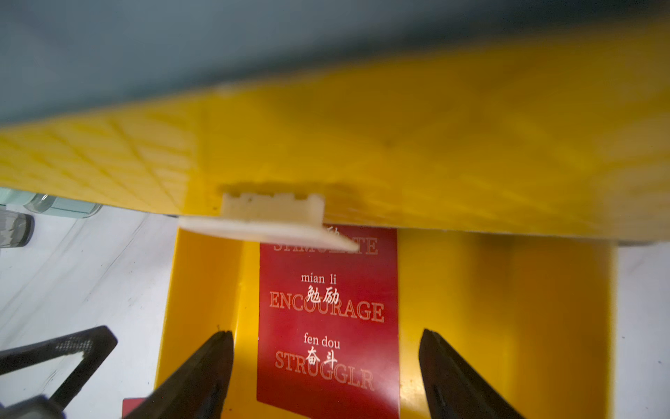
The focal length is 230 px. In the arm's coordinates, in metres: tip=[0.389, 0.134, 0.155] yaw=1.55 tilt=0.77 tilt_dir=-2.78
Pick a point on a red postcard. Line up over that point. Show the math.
Red postcard: pixel (326, 311)
Spot straight below the gripper: (359, 318)
Offset right in the image ≈ -0.022 m
Offset up in the image ≈ 0.002 m
Image right, in the arm's axes = (cos(yaw), sin(yaw)) = (cos(1.55), sin(1.55)) = (0.021, 1.000)
Image up, in the arm's axes = (-sin(yaw), cos(yaw)) = (-1.000, 0.021)
Move = offset right · image right + offset up · image up = -0.022 · (0.021, 1.000) + 0.002 · (-1.000, 0.021) = (-0.002, -0.022) m
Target = tip + move = (0.389, 0.134) + (-0.002, -0.022) = (0.387, 0.112) m
Length of the move = √((-0.002)² + (-0.022)²) = 0.022 m
Lined up already (within 0.02 m)? 0.022 ≥ 0.02, so no
